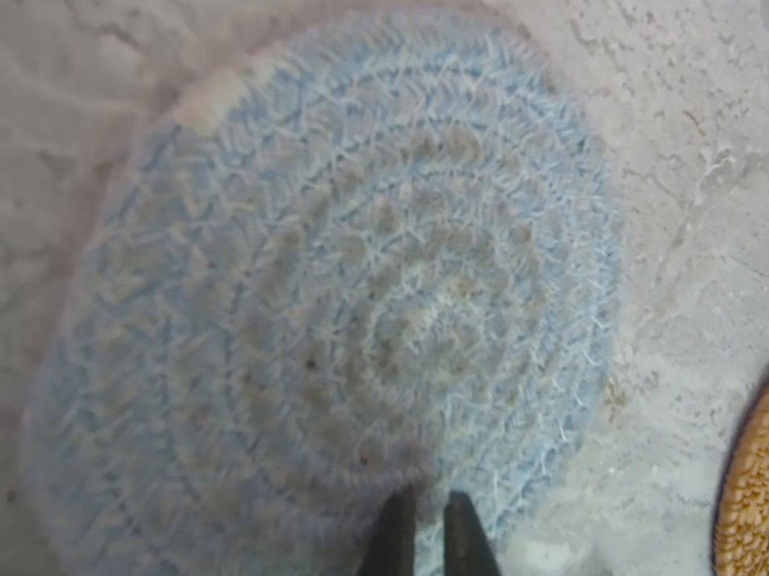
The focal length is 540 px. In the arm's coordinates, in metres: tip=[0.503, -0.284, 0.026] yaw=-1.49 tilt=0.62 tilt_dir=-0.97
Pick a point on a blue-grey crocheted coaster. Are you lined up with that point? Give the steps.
Blue-grey crocheted coaster: pixel (333, 277)
Going straight down, the gripper lands at: (396, 489)
Offset right in the image: about -0.014 m
Offset up in the image: about 0.042 m
Image right, in the arm's axes = (cos(yaw), sin(yaw)) = (cos(-1.49), sin(-1.49)) = (0.081, -0.997)
Image up, in the arm's axes = (-sin(yaw), cos(yaw)) = (0.997, 0.081)
Move = offset right * image right + offset up * image up = -0.014 * (0.081, -0.997) + 0.042 * (0.997, 0.081) = (0.041, 0.017) m
Target = tip + move = (0.503, -0.284) + (0.041, 0.017) = (0.544, -0.267) m
Length of the move = sqrt(0.041^2 + 0.017^2) = 0.044 m
Lined up (within 0.02 m)? 0.044 >= 0.02, so no
